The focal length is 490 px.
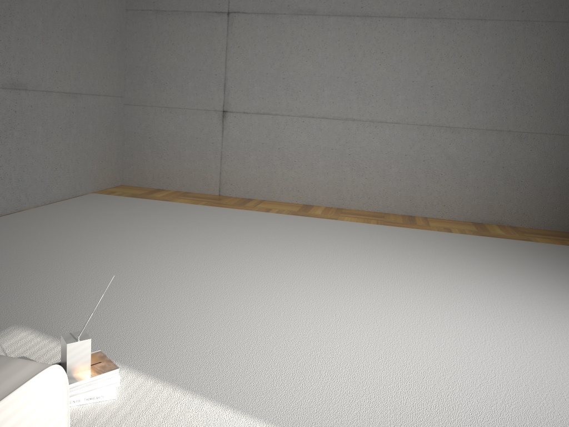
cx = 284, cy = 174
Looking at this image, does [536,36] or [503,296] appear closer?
[503,296]

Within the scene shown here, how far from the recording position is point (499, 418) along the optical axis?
1963 mm

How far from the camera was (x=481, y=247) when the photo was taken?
4.63 meters

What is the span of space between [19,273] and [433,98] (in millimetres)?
4547

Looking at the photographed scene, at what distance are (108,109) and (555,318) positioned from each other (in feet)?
17.4

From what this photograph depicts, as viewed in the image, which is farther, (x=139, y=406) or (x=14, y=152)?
(x=14, y=152)

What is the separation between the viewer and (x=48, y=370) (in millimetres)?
1162

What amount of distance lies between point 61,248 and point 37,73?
6.87ft

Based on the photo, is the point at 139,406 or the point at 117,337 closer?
the point at 139,406

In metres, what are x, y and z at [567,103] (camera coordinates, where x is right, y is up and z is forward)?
(3.13, 0.79, 5.44)

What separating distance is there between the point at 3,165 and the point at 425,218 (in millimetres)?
4494

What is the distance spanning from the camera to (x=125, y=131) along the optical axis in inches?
259

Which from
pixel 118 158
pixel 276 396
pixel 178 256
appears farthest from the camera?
pixel 118 158

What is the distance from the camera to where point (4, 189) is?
4619 millimetres

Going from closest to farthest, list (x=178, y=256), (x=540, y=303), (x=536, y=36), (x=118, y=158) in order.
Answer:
1. (x=540, y=303)
2. (x=178, y=256)
3. (x=536, y=36)
4. (x=118, y=158)

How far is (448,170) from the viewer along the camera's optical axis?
5778 mm

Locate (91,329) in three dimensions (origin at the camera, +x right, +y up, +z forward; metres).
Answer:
(-0.97, -0.78, 2.48)

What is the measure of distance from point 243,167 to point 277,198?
597 mm

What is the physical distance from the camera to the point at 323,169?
20.0 ft

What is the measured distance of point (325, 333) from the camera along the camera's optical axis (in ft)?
8.58

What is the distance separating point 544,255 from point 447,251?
0.92 metres

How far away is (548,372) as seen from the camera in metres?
2.35

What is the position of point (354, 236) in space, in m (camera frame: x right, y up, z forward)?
(0.67, -0.60, 4.72)
